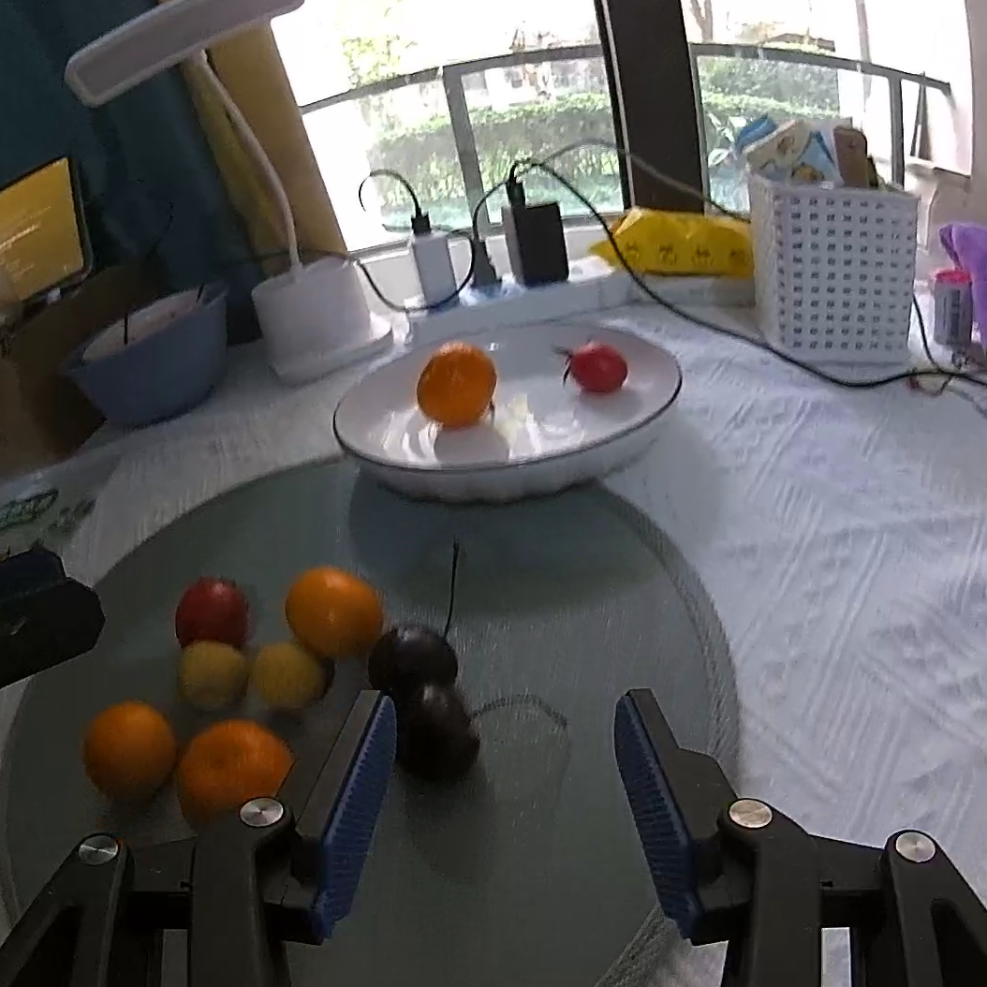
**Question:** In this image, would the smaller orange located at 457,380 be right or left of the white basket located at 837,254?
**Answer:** left

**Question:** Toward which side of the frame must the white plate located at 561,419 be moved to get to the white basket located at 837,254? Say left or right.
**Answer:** right

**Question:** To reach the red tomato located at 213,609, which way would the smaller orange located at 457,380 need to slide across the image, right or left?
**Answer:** left

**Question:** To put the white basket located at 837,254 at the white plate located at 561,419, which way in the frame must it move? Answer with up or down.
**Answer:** down

